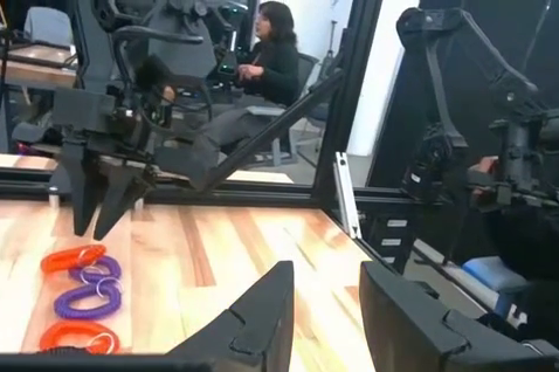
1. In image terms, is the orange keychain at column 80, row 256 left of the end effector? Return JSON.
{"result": true}
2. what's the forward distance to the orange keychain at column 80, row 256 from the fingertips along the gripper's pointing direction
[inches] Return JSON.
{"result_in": 10.4}
